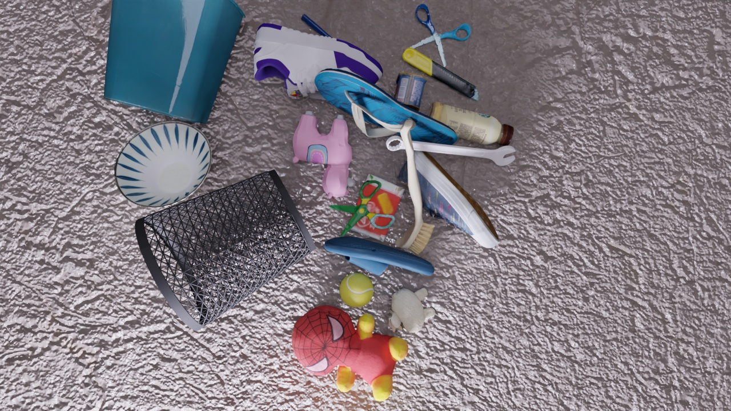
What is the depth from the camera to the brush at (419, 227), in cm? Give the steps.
Edges: (411, 119), (407, 249)
True span parallel to the image plane ≈ 23.5 cm
Apparent span = √((411 − 407)² + (249 − 119)²) = 130 px
Focal length ≈ 520 px
Distance from the camera = focal length × true span / apparent span = 520 × 23.5 / 130 = 94.0 cm
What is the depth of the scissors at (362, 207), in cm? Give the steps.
Edges: (340, 235), (394, 216)
True span parallel to the image plane ≈ 10.7 cm
Apparent span = √((394 − 340)² + (235 − 216)²) = 57 px
Distance from the camera = focal length × true span / apparent span = 520 × 10.7 / 57 = 97.6 cm
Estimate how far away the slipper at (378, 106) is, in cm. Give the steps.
Edges: (316, 76), (453, 144)
True span parallel to the image plane ≈ 27.8 cm
Apparent span = √((453 − 316)² + (144 − 76)²) = 153 px
Distance from the camera = focal length × true span / apparent span = 520 × 27.8 / 153 = 94.5 cm
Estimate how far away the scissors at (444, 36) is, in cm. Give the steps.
Edges: (414, 11), (470, 36)
True span parallel to the image plane ≈ 11.9 cm
Apparent span = √((470 − 414)² + (36 − 11)²) = 61 px
Distance from the camera = focal length × true span / apparent span = 520 × 11.9 / 61 = 101.4 cm
